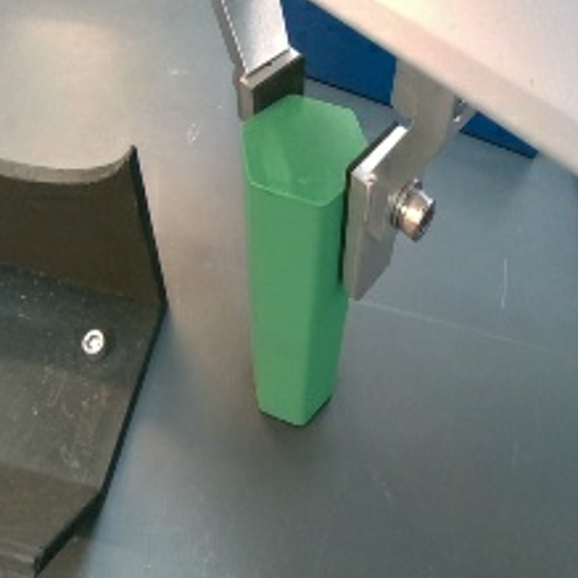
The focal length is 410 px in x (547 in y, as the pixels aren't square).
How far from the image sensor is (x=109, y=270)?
195 millimetres

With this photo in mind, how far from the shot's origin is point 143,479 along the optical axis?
172mm

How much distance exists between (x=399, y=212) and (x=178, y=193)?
17.1 centimetres

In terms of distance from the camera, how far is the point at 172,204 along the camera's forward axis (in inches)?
9.64

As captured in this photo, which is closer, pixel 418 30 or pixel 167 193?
pixel 418 30

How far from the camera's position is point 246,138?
12.3 centimetres

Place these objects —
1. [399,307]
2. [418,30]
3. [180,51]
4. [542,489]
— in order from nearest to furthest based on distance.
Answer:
1. [418,30]
2. [542,489]
3. [399,307]
4. [180,51]

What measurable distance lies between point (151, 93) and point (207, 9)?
0.313 ft

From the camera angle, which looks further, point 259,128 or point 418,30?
point 259,128

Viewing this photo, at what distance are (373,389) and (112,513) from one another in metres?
0.122

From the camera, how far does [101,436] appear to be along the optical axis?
0.566ft

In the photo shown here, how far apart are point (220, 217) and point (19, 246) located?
100 mm

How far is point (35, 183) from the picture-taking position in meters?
0.167

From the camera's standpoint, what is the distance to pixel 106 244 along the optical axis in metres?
0.183

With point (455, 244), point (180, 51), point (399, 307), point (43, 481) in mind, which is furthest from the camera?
point (180, 51)

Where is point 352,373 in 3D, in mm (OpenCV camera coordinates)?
(31, 31, 203)

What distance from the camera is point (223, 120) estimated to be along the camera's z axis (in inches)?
11.17

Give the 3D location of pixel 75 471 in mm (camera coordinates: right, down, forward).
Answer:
(-86, 55, 165)

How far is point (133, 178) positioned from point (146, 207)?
1.5 cm

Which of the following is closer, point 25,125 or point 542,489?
point 542,489

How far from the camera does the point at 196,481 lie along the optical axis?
0.174 m

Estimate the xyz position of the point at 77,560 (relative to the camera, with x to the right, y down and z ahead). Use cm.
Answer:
(-8.1, 7.9, 15.7)

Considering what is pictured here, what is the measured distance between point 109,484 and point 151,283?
0.068 metres
